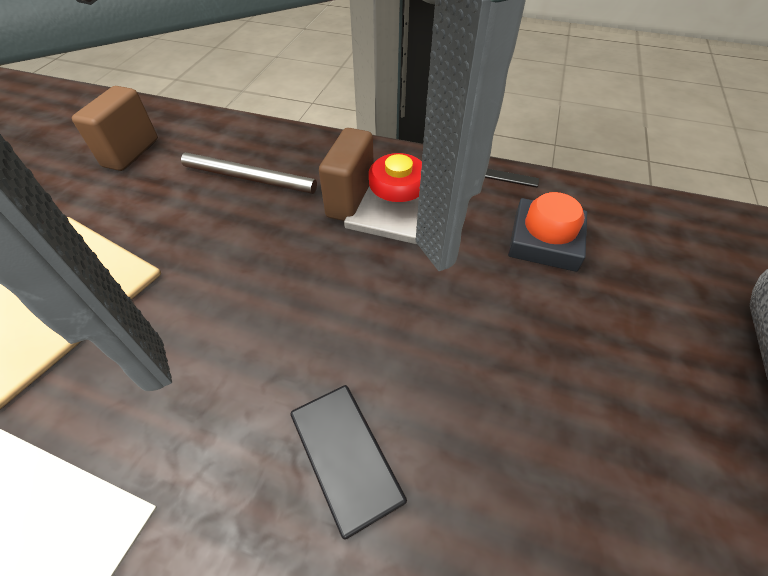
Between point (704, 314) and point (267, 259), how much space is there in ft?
1.786

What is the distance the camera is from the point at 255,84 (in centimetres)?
231.7

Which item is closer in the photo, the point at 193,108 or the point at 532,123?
the point at 193,108

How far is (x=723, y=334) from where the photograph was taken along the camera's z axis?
502mm

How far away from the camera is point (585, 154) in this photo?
193.6cm

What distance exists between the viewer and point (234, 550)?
0.371 meters

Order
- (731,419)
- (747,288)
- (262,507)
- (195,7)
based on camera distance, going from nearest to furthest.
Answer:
1. (195,7)
2. (262,507)
3. (731,419)
4. (747,288)

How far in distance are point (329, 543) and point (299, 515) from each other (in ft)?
0.117

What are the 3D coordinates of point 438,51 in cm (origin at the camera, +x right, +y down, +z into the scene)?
(1.9, -8.1, 14.8)

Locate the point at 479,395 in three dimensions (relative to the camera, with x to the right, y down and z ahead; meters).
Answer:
(0.101, 0.113, 0.456)

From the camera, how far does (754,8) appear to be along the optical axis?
2.472 metres

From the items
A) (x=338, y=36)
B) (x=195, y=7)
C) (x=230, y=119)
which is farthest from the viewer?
(x=338, y=36)

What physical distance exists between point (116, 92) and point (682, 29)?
3247 mm

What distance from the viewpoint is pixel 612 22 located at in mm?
2725

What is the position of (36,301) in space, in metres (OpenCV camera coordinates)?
(-0.098, 0.004, 0.122)

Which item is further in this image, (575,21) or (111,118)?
(575,21)

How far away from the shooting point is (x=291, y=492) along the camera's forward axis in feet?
1.308

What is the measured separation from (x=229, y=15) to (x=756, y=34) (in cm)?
362.6

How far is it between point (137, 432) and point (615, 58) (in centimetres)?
297.9

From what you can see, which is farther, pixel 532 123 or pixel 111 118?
pixel 532 123

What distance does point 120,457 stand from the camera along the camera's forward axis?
418 mm

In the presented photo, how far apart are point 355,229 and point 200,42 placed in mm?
2687

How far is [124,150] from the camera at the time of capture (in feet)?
2.211
